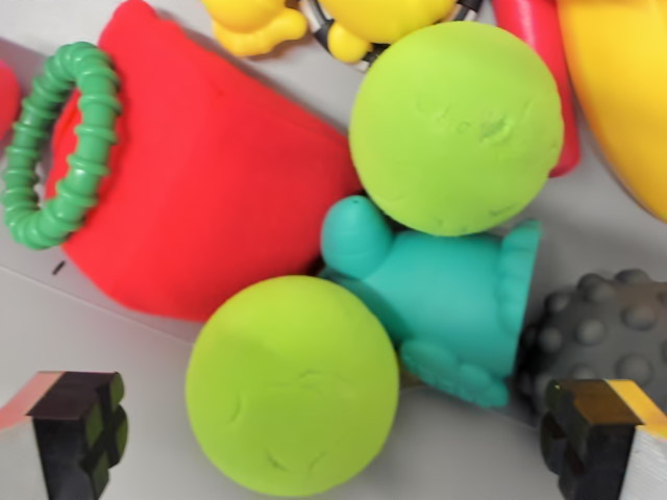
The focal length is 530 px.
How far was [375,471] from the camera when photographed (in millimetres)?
170

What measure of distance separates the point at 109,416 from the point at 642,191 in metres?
0.16

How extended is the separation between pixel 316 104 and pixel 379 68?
42mm

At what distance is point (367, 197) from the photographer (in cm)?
17.1

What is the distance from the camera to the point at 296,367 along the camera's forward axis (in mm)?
133

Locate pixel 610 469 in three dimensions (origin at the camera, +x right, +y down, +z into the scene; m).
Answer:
(0.046, 0.037, 0.095)

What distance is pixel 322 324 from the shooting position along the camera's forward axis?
0.455 feet

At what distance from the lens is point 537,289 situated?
0.20 meters

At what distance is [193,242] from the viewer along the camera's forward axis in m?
0.15

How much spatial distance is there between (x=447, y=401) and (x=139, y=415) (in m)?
0.10

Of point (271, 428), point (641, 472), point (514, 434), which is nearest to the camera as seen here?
point (641, 472)

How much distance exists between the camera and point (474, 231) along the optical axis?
0.509ft

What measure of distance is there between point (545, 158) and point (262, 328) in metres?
0.08

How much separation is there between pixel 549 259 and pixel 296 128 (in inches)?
3.98

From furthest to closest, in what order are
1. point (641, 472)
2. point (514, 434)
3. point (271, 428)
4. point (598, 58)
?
point (514, 434)
point (598, 58)
point (271, 428)
point (641, 472)

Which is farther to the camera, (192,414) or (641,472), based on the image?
(192,414)

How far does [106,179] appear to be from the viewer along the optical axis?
0.498 ft

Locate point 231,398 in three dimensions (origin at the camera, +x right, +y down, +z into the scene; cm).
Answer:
(-2.4, 3.5, 13.3)

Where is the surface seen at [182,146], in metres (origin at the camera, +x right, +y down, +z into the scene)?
(-0.038, -0.025, 0.141)

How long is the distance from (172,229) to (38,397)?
0.188ft

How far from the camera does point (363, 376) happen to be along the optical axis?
0.14 metres

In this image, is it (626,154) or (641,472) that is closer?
(641,472)

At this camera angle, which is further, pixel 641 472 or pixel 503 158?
pixel 503 158
